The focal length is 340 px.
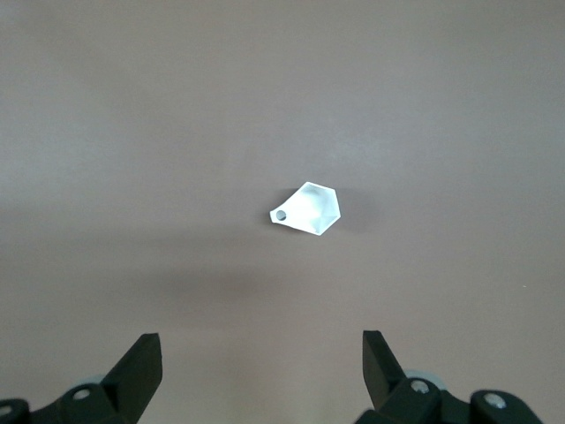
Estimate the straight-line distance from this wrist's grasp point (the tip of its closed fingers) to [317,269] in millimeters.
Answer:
497

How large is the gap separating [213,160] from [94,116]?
0.787 feet

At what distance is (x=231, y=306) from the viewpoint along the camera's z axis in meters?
0.67

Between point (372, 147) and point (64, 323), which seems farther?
point (64, 323)

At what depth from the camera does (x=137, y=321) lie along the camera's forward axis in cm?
67.4

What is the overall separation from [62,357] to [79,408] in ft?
2.44

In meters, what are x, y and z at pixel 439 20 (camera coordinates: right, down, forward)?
(0.273, -0.341, 0.598)

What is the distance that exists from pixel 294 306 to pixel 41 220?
0.52 metres

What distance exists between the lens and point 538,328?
648 millimetres

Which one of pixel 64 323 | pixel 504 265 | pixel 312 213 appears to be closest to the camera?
pixel 312 213

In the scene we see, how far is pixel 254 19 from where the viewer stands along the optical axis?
1.999 feet

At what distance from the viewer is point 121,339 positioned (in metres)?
0.68

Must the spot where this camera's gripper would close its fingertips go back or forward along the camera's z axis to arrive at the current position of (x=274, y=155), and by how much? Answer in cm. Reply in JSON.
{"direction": "forward", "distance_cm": 47.0}

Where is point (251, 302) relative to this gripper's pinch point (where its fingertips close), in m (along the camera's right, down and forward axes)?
(-0.054, 0.113, 0.499)

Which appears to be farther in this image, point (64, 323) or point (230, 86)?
point (64, 323)

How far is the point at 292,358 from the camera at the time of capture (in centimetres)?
67.1

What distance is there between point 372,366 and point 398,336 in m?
0.58

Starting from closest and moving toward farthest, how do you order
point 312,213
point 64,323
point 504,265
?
point 312,213
point 504,265
point 64,323

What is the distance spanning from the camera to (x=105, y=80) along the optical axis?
63.0 cm

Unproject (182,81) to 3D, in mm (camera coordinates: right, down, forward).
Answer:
(-188, -242, 625)

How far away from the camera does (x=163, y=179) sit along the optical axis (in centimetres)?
64.4

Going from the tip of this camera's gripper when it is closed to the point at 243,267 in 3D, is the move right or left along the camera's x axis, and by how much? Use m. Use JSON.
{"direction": "left", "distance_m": 0.069}

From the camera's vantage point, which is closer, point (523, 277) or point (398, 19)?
point (398, 19)

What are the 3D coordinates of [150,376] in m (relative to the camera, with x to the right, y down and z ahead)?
(-0.055, 0.067, 0.138)

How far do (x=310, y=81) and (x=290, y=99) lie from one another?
0.05 metres

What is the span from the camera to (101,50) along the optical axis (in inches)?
24.59

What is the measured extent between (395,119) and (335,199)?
186 mm
